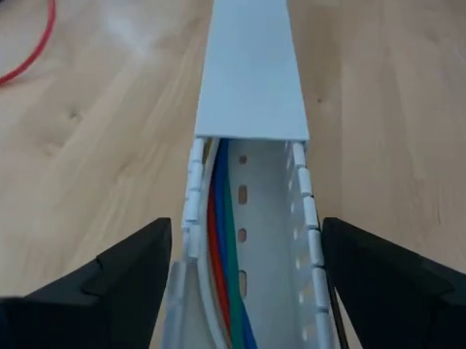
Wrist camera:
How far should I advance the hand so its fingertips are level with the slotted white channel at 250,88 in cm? 5.7 centimetres.
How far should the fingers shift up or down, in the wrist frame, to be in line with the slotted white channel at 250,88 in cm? 4.4 centimetres up.
